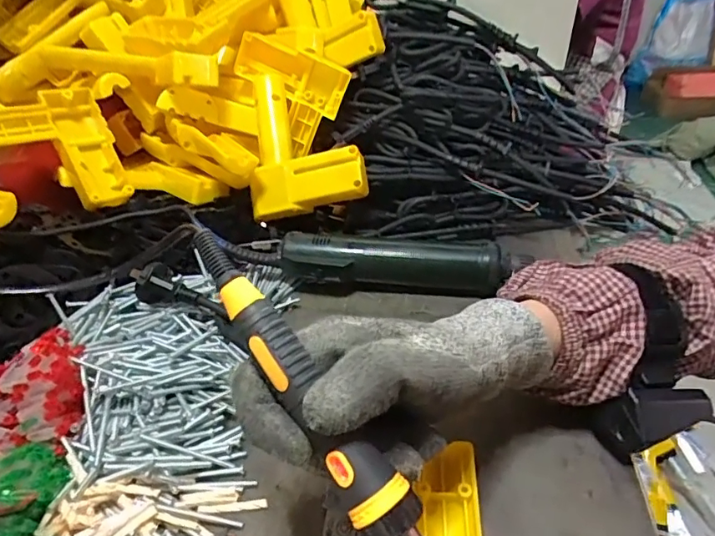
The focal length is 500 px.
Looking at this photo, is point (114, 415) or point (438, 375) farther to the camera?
point (114, 415)

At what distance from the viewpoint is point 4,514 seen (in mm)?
259

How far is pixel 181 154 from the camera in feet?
1.754

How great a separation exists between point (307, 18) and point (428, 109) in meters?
0.179

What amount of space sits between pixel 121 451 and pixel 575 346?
0.272m

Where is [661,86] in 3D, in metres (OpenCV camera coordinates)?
(1.397, -0.836, 2.320)

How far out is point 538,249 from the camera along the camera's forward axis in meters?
0.495

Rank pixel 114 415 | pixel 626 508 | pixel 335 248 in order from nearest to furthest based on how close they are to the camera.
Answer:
pixel 626 508, pixel 114 415, pixel 335 248

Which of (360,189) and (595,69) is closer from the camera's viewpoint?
(360,189)

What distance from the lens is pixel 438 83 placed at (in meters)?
0.525

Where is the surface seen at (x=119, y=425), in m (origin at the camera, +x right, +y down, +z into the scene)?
(-0.151, 0.099, 0.318)

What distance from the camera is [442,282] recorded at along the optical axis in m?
0.423

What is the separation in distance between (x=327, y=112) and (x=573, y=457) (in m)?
0.386

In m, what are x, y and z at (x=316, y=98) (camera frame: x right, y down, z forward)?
(-0.043, -0.176, 0.521)

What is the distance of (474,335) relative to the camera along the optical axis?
0.248 m

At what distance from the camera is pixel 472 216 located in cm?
49.5

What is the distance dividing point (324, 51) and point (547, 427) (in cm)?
43.0

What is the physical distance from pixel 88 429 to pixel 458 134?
1.344 ft

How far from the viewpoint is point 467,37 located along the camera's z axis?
21.48 inches

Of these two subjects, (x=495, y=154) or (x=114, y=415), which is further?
(x=495, y=154)

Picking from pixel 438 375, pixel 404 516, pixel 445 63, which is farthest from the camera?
pixel 445 63

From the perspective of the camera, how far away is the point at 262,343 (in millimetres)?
197

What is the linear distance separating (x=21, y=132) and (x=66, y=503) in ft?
1.107
